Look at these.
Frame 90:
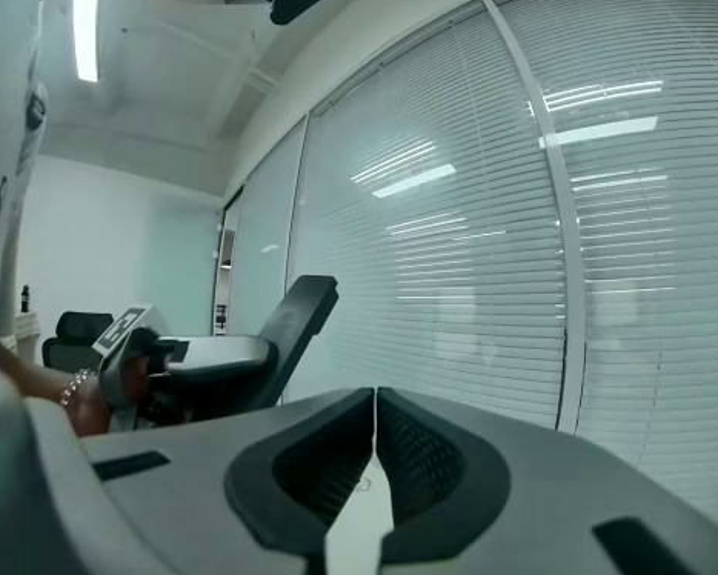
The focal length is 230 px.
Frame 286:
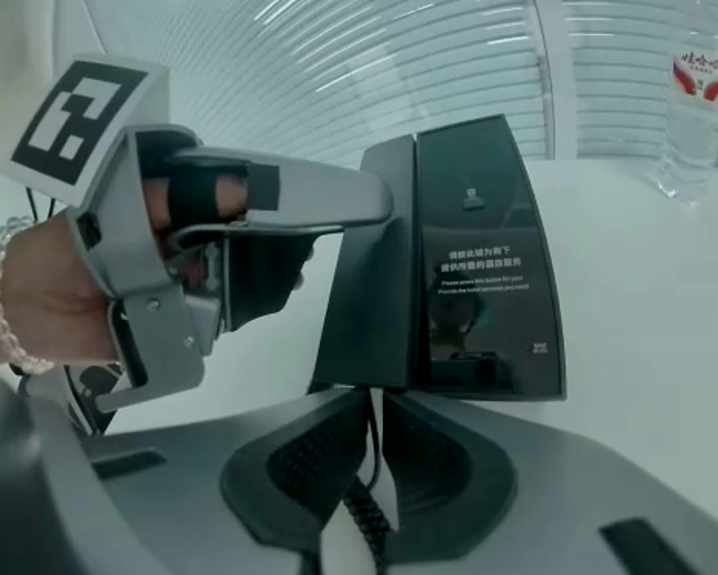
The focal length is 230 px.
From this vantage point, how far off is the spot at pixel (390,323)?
The range from the camera to the spot at pixel (390,323) is 4.4 in.
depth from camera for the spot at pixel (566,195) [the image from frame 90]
Relative to the camera, the spot at pixel (566,195) sits at a depth of 12.9 in.
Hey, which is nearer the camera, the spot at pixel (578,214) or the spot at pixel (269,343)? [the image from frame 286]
Of the spot at pixel (578,214) and the spot at pixel (269,343), nearest the camera position is the spot at pixel (578,214).
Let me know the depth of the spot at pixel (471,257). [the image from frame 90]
The spot at pixel (471,257) sits 20.1 in from the camera.
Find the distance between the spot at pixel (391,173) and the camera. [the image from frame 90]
The depth of the spot at pixel (391,173) is 28.2 in.
